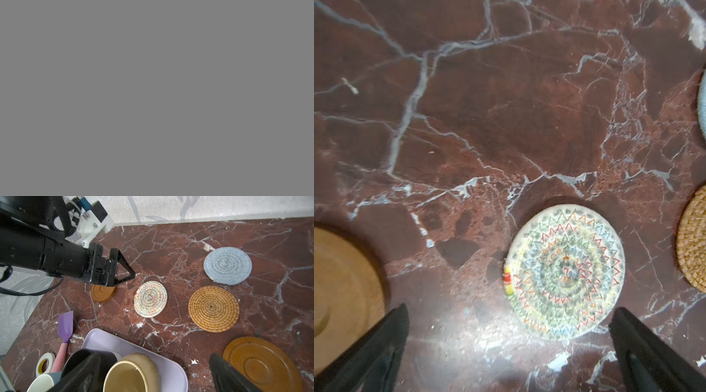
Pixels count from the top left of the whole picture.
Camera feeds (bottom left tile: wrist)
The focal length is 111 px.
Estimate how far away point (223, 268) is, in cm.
28.8
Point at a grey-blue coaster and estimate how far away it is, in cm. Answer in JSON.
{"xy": [228, 265], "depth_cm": 28.6}
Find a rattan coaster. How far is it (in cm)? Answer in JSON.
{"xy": [213, 308], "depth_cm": 26.1}
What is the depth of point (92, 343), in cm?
34.1
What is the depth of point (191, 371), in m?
0.24
